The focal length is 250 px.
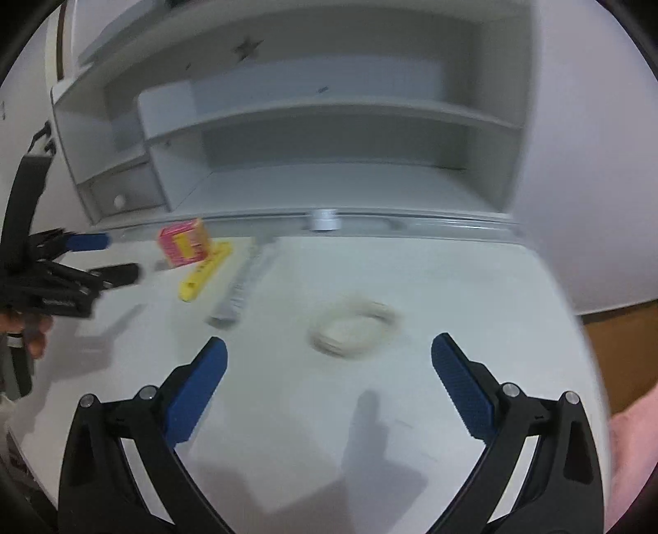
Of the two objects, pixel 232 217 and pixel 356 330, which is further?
pixel 232 217

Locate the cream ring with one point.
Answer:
[356,325]

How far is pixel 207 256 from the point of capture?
223 millimetres

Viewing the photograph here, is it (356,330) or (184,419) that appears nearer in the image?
(184,419)

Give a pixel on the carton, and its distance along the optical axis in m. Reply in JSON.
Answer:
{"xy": [185, 242], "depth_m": 0.209}

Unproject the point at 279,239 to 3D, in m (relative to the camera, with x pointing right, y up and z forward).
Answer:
(-0.050, 0.031, 0.244)

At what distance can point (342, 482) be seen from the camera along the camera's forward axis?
99mm

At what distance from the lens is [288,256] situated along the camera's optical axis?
8.85 inches

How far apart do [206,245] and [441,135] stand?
1.244 ft

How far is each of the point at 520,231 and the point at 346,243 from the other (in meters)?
0.22

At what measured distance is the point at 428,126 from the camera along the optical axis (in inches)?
13.12

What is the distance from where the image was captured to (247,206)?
0.30 metres

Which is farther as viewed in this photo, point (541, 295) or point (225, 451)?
point (541, 295)

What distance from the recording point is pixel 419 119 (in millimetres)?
328

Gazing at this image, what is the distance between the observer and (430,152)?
1.193 feet

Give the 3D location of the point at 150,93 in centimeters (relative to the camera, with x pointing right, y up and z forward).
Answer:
(-25.1, 24.8, 21.5)

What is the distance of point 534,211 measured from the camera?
439mm

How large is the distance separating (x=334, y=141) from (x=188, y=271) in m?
0.30

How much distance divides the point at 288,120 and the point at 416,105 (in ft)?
0.74
